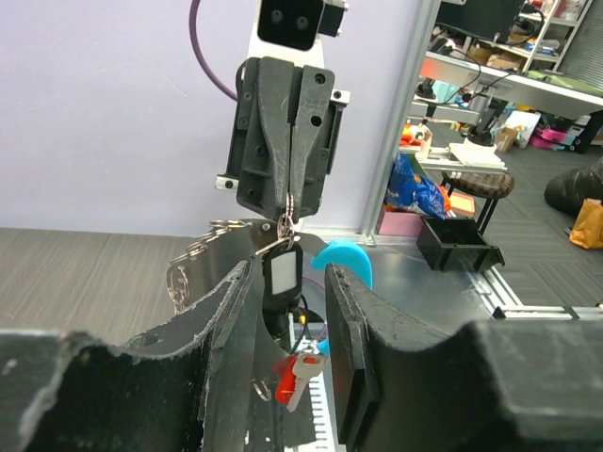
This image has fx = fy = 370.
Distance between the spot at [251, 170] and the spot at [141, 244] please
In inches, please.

Roughly 25.1 in.

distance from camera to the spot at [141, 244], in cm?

Roughly 79.7 cm.

